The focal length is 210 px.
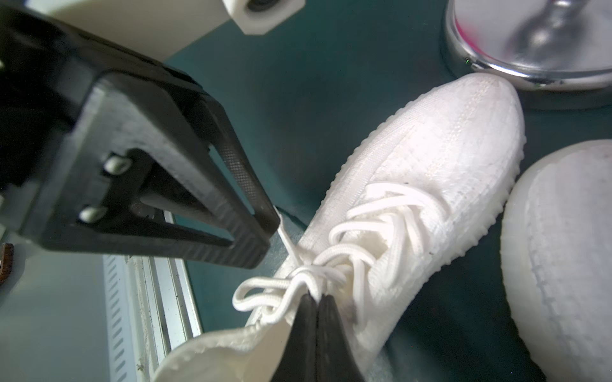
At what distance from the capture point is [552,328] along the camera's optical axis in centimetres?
9.2

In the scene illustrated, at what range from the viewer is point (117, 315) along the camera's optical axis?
258 mm

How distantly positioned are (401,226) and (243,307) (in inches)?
3.20

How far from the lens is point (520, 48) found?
0.142 metres

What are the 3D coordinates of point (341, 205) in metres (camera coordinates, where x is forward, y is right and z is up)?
(0.123, 0.018, -0.010)

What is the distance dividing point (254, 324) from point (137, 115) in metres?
0.090

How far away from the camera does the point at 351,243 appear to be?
10.5cm

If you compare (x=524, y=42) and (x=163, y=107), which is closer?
(x=163, y=107)

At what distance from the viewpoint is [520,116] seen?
119 mm

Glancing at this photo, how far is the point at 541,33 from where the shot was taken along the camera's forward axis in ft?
0.464

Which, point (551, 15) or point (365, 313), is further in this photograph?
point (551, 15)

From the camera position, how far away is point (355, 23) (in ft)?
0.782

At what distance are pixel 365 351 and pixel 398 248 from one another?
41 mm

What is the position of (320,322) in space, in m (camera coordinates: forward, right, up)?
(0.076, 0.004, -0.045)

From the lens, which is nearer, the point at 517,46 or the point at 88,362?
the point at 517,46

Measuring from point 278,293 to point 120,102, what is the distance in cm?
9.1

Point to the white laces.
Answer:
[374,228]

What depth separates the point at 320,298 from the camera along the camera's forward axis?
8.4cm
